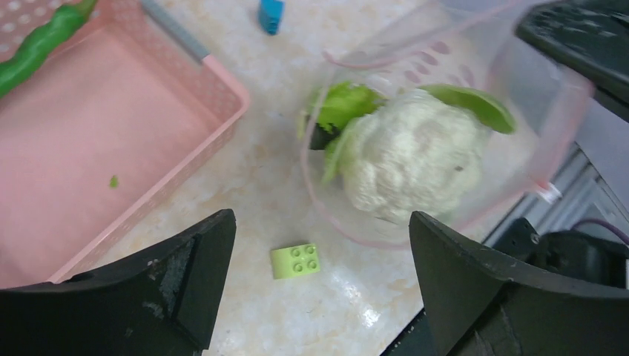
### distance left right from fingers to the green vegetable at (468, 98) (mm)?
Right: 98 millimetres

### distance left right from fingers to the pink basket at (125, 111) (mm)?
Left: 214 millimetres

### distance left right from fingers to the cauliflower at (413, 144) (mm)?
Right: 62 millimetres

### distance left right from fingers to the long green pepper at (70, 16) (mm)?
Left: 233 millimetres

